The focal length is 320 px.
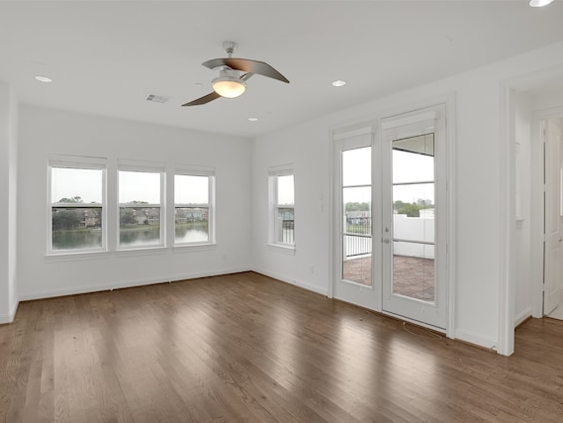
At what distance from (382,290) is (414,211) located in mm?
1146

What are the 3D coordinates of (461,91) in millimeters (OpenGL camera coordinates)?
(1948, 1295, -3525)

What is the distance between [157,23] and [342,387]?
3244 mm

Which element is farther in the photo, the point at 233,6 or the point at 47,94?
the point at 47,94

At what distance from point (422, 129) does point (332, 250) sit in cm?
218

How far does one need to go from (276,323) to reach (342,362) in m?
1.19

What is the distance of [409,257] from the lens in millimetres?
4078

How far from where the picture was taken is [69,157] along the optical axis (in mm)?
5211

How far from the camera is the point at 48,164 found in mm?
5073

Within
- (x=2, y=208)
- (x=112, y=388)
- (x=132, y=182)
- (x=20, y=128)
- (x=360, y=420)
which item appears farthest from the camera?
(x=132, y=182)

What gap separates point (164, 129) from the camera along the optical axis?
6060 millimetres

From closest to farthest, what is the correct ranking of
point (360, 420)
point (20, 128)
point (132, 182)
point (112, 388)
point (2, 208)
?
point (360, 420)
point (112, 388)
point (2, 208)
point (20, 128)
point (132, 182)

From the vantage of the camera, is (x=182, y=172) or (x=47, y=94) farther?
(x=182, y=172)

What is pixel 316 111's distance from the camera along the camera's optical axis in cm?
503

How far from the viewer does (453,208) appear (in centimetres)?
357

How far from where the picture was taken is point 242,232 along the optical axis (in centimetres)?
709

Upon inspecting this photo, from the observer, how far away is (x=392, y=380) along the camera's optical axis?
2.66 m

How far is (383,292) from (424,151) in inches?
74.4

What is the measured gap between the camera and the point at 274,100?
451cm

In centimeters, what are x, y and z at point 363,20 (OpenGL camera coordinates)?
(64, 150, -255)

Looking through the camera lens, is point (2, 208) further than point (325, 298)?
No

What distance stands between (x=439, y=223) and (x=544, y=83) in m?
1.62

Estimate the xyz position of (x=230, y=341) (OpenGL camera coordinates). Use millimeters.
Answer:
(-548, -1381, -3458)
